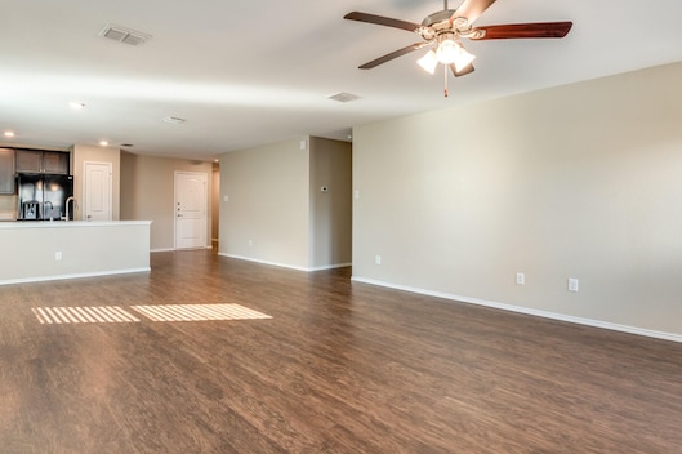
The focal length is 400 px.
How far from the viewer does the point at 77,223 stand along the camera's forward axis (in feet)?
20.0

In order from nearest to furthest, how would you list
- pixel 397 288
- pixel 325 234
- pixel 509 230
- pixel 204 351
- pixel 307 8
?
pixel 307 8 < pixel 204 351 < pixel 509 230 < pixel 397 288 < pixel 325 234

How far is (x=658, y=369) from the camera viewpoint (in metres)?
3.00

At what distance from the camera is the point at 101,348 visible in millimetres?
3051

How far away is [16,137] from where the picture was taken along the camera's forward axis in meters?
7.06

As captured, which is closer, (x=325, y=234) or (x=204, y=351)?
(x=204, y=351)

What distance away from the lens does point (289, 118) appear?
5.64 meters

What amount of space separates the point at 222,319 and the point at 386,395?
2.15 meters

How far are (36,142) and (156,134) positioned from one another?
297cm

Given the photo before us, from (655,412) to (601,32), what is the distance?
2.56 meters

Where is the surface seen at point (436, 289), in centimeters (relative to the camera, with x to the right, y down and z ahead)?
(125, 83, 532)

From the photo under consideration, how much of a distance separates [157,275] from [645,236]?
255 inches

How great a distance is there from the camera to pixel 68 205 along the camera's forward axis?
26.2 ft

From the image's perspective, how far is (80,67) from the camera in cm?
353

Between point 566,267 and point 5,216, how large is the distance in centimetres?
992

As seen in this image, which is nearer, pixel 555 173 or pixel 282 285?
pixel 555 173

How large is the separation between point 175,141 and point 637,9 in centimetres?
696

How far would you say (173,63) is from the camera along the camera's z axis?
3.47 m

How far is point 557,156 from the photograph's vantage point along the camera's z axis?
4312mm

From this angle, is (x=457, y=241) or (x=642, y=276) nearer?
(x=642, y=276)

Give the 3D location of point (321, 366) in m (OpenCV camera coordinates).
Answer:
(-0.14, 1.01, 2.85)

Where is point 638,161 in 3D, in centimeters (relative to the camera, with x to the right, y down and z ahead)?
(276, -61, 386)

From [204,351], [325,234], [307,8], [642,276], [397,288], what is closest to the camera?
[307,8]
